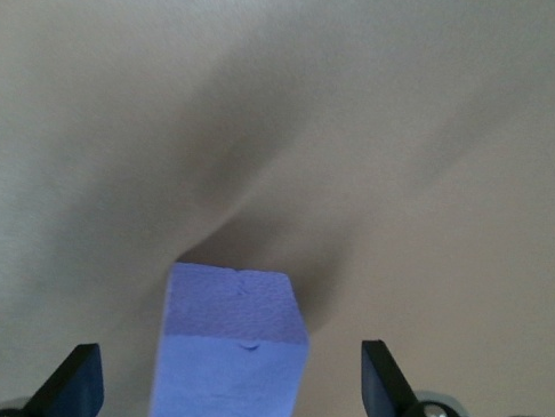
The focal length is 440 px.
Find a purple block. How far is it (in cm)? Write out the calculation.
Pixel: (232, 355)
Edge pixels: (157, 355), (301, 375)
Size in the image = √((301 - 157)² + (375 - 355)²) = 145 px
Actual size ≈ 5.7 cm
Distance from the camera = focal length × actual size / size in the image = 440 × 5.7 / 145 = 17.3 cm
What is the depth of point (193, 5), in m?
0.178
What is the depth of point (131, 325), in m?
0.229
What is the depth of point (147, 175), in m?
0.201
